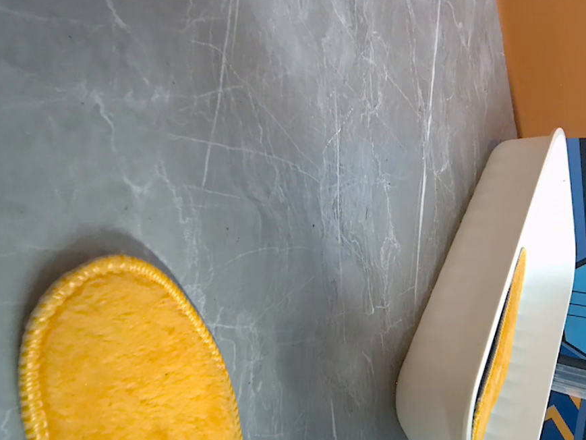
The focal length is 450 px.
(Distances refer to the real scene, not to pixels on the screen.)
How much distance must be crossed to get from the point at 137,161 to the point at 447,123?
0.964 ft

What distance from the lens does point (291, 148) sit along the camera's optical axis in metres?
0.255

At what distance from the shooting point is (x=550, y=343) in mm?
515

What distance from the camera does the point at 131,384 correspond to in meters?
0.193

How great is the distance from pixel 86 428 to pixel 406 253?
0.247 m

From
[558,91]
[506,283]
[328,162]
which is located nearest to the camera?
[328,162]

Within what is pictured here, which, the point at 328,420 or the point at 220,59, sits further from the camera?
the point at 328,420

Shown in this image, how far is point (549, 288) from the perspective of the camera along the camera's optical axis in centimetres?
54.9

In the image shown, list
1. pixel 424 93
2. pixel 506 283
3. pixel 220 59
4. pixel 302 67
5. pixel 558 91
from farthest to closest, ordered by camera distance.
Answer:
pixel 558 91, pixel 424 93, pixel 506 283, pixel 302 67, pixel 220 59

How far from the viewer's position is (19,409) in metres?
0.170

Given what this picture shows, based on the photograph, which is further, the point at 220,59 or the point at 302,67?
the point at 302,67

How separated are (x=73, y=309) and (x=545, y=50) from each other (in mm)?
541

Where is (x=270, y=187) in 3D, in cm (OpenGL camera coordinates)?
(-1.0, 1.6, -24.6)

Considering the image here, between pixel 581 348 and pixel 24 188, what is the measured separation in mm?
974

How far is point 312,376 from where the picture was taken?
0.282m

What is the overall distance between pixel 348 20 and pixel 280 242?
0.455 ft

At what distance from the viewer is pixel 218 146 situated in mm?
220

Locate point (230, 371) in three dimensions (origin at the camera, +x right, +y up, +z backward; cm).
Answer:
(-3.0, -7.1, -23.4)

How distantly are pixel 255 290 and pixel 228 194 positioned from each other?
1.97 inches

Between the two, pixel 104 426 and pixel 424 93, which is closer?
pixel 104 426

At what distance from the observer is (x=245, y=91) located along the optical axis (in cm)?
23.0

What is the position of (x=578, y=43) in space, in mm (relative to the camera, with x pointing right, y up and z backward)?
(325, 188, -472)

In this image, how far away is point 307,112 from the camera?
263 millimetres
